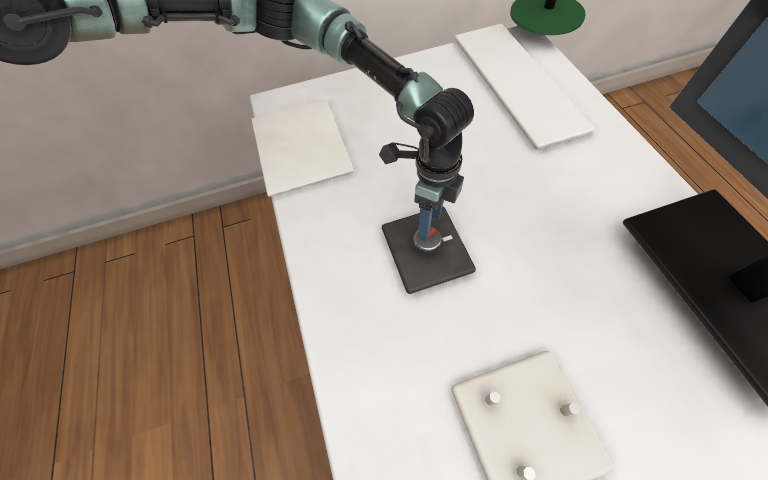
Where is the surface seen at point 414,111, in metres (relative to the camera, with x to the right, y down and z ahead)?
(0.040, -0.167, 0.478)

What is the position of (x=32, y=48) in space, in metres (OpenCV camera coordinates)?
(-0.358, -0.195, 0.375)

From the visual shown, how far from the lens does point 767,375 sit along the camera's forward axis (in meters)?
0.54

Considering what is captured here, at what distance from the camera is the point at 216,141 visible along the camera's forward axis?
1.53 metres

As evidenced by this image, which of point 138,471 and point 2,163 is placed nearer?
point 138,471

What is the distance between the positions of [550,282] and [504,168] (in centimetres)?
27.8

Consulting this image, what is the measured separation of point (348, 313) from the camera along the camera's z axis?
674 mm

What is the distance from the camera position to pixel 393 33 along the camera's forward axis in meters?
1.38

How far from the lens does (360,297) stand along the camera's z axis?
0.69 meters

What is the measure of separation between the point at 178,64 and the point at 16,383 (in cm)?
132.9

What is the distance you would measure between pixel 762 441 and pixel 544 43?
0.98 metres

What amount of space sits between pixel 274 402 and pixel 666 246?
1232mm

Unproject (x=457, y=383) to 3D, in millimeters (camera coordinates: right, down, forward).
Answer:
(118, 231, 593)

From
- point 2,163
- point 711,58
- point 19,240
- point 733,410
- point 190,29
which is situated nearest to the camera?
point 711,58

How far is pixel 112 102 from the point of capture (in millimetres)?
1266

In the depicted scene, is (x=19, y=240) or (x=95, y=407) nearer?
(x=95, y=407)

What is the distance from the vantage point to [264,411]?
4.218 ft

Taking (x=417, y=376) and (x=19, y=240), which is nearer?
(x=417, y=376)

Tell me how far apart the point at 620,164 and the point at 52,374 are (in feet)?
6.50

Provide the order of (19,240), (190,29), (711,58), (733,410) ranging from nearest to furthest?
(711,58)
(733,410)
(190,29)
(19,240)

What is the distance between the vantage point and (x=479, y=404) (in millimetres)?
571

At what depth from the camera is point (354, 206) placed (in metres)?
0.79

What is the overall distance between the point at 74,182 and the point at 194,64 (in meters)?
0.73
